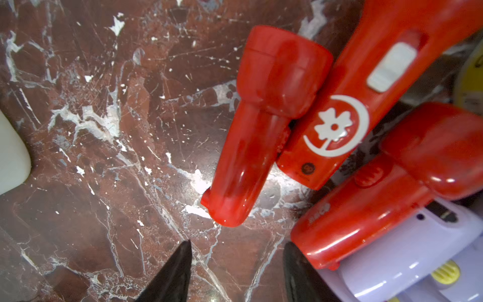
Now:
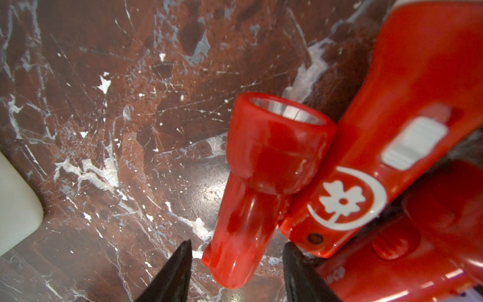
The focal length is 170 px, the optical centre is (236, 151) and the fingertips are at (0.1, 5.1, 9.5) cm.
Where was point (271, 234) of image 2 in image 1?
[271, 164]
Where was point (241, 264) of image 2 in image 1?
[241, 195]
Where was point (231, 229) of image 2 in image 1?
[235, 158]
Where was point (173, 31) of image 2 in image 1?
out of view
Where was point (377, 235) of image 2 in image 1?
[358, 171]
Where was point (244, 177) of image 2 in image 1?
[253, 98]
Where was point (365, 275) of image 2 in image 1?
[346, 205]
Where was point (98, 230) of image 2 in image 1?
[91, 186]
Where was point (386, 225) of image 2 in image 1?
[366, 163]
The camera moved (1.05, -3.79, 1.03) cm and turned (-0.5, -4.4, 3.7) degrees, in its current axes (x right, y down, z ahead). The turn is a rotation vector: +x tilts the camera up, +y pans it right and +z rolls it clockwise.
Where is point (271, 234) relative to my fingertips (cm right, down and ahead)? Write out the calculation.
In image 1: (271, 164)
Lens distortion: small
Corrected for the turn = (271, 164) rotated by (0.5, 4.4, -3.7) degrees = (286, 160)
Shift in y = 160 - 234 = -74 px
Pixels from centre = 160 - 151 = 9 px
Depth = (focal length · move down - pixels from centre · move ahead) / shift = (170 · (-3.79) - 9 · 1.03) / (-74) = (-644.3 - 9.27) / (-74) = -653.57 / (-74) = 8.8 cm
Right of the camera ≈ 1.8 cm
Down from the camera ≈ 4.0 cm
Offset = (right, down, depth) - fingertips = (1.8, 4.0, 8.8) - (0.1, 5.1, 9.5) = (1.7, -1.1, -0.7) cm
Between the fingers? maybe
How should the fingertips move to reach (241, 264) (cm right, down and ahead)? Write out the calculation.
In image 1: (241, 195)
Lens distortion: small
Corrected for the turn = (241, 195) rotated by (0.5, 4.4, -3.7) degrees = (257, 193)
Shift in y = 193 - 264 = -71 px
Pixels from centre = 193 - 151 = 42 px
Depth = (focal length · move down - pixels from centre · move ahead) / shift = (170 · (-3.79) - 42 · 1.03) / (-71) = (-644.3 - 43.26) / (-71) = -687.56 / (-71) = 9.7 cm
Right of the camera ≈ 0.3 cm
Down from the camera ≈ 6.0 cm
Offset = (right, down, depth) - fingertips = (0.3, 6.0, 9.7) - (0.1, 5.1, 9.5) = (0.2, 0.9, 0.2) cm
Between the fingers? yes
